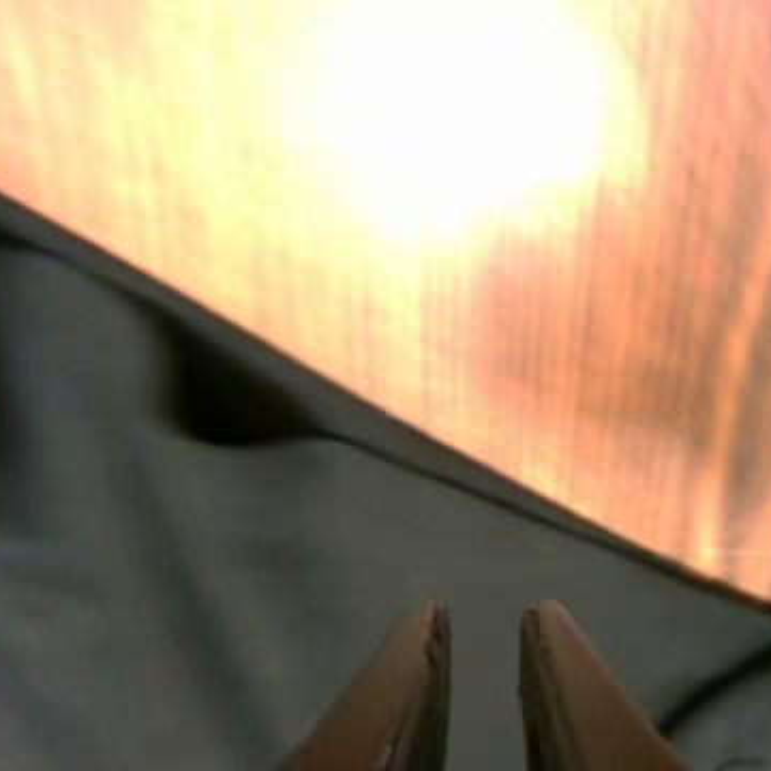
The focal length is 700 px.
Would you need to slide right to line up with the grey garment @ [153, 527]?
no

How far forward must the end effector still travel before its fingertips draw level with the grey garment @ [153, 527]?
about 3.2 inches

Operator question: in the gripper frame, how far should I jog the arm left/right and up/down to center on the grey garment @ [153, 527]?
3.5 inches left and 1.7 inches down

